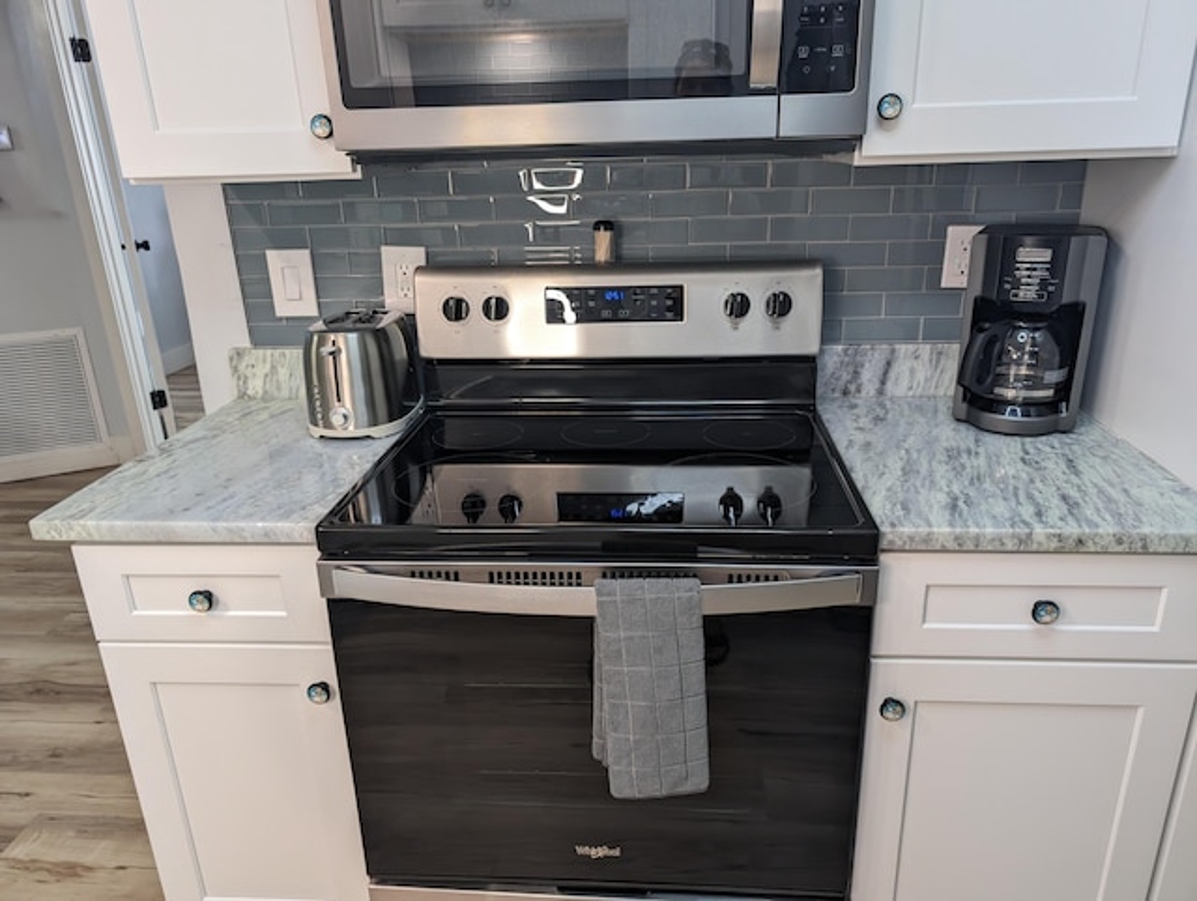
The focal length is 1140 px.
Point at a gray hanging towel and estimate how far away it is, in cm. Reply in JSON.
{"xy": [651, 686], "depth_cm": 150.6}
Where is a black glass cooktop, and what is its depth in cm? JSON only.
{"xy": [608, 486], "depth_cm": 168.5}
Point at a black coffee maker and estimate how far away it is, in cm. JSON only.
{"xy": [1027, 328], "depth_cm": 175.4}
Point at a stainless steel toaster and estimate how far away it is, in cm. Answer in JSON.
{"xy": [356, 374], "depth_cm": 180.5}
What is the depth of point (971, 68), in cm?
160.1
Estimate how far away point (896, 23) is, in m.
1.587
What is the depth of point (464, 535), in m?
1.539
